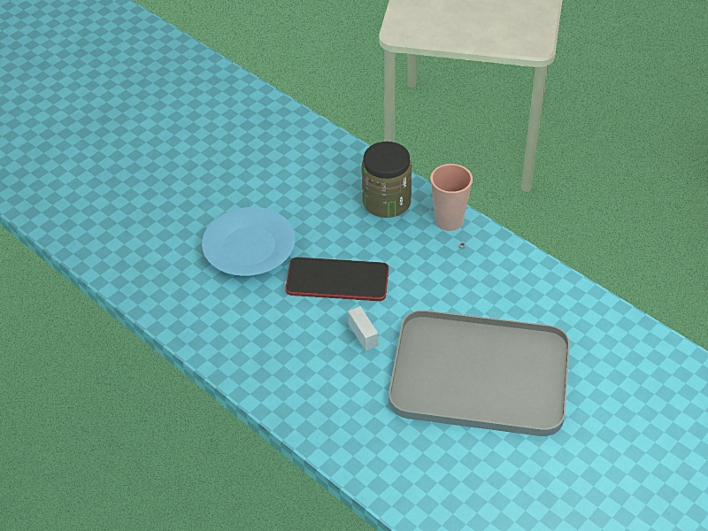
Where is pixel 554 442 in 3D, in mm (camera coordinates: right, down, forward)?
(277, 244, 1618)

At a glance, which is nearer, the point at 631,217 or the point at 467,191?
the point at 467,191

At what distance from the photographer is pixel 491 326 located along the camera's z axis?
1.751 metres

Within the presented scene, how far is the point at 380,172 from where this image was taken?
72.06 inches

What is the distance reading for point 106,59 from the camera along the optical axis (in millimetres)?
2195

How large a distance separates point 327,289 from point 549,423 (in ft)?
1.308

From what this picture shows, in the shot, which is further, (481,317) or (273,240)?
(273,240)

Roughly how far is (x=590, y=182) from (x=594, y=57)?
1.802 ft

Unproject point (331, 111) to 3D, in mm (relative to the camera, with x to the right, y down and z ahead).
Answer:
(-66, -453, 3439)

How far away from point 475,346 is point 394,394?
0.485 feet

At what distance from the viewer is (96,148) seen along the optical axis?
2034mm

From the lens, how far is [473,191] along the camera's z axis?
10.517ft

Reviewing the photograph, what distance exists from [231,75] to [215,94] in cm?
5.8

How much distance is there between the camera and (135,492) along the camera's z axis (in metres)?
2.608

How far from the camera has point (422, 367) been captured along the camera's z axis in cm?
170.3

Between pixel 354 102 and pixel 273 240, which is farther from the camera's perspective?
pixel 354 102

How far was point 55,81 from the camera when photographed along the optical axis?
7.073ft
